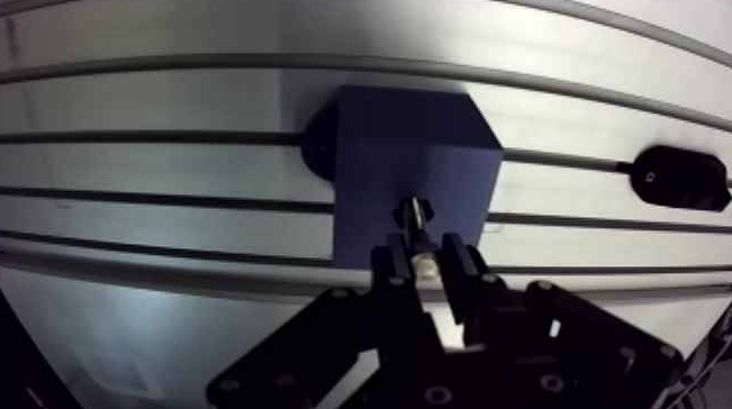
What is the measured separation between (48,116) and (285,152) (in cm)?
17.5

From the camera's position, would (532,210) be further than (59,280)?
No

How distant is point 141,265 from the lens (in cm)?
31.7

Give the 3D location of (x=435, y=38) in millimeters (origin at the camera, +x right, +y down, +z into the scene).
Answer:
(39, -91, 222)

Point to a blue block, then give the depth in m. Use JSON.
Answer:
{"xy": [418, 151], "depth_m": 0.185}

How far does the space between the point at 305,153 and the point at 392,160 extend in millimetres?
78

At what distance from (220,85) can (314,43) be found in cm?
6.1

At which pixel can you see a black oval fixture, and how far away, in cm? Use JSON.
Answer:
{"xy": [681, 179], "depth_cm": 25.4}

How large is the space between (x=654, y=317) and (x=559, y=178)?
0.723 feet

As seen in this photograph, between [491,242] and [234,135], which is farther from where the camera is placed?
[491,242]

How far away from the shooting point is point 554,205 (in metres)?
0.288

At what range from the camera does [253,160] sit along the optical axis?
26.5cm

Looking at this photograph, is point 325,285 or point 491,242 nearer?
point 491,242

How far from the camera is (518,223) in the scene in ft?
0.982

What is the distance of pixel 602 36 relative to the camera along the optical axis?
217 millimetres

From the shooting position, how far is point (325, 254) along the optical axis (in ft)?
1.017

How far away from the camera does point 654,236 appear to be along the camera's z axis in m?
0.309

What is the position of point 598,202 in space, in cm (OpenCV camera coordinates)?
(17.3, -0.2, 28.8)

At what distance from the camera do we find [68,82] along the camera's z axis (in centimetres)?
22.5
